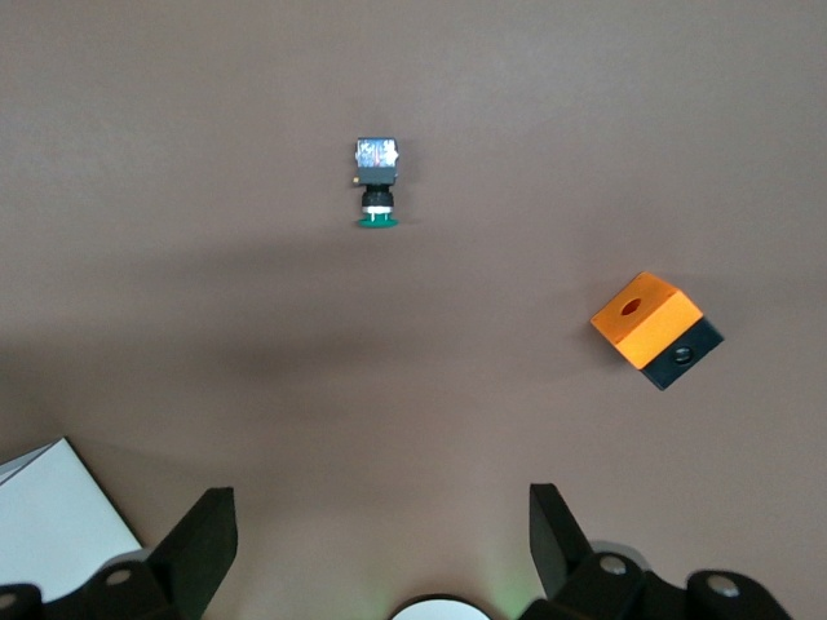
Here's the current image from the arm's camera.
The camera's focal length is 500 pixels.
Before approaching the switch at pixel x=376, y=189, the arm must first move 0.9 inches left and 5.4 inches up.
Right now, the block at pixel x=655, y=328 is 13.7 inches from the gripper tips.
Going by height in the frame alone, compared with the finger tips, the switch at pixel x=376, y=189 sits higher.
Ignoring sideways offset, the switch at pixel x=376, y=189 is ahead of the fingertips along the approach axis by 12.1 inches.
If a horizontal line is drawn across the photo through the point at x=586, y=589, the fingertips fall above it.
